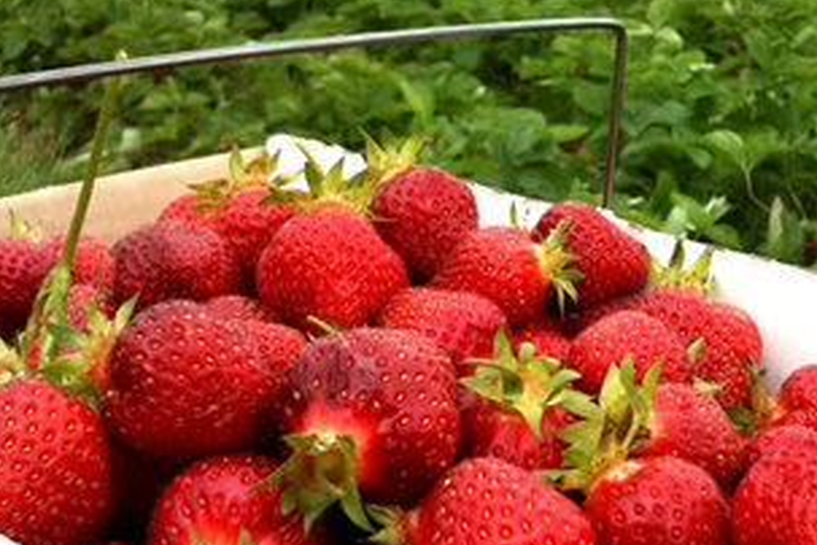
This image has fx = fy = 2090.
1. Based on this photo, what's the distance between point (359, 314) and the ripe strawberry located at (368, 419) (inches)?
Roughly 3.2 inches
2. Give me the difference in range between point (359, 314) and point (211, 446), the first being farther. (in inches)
Roughly 2.5 inches
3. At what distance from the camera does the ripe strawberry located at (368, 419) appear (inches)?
Roughly 15.4 inches
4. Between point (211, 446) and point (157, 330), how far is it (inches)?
Roughly 1.0 inches
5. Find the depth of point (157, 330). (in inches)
Roughly 15.9 inches
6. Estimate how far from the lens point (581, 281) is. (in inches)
Roughly 20.1 inches
